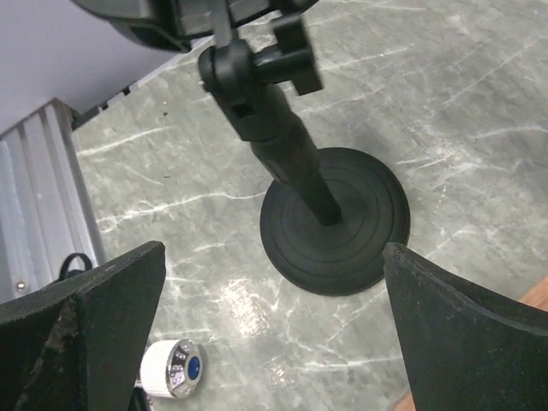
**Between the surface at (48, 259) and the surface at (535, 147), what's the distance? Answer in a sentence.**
The 3D distance between the surface at (48, 259) and the surface at (535, 147) comes to 41.2 cm.

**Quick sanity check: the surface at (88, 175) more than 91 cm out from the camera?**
no

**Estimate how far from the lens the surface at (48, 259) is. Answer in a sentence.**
In this image, the depth of the surface at (48, 259) is roughly 34.9 cm.

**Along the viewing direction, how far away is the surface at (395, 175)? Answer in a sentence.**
In this image, the depth of the surface at (395, 175) is roughly 27.4 cm.

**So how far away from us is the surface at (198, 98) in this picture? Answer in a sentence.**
The camera is separated from the surface at (198, 98) by 35.3 cm.

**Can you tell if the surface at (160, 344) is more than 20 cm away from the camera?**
yes

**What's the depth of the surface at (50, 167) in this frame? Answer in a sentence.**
The surface at (50, 167) has a depth from the camera of 38.3 cm.

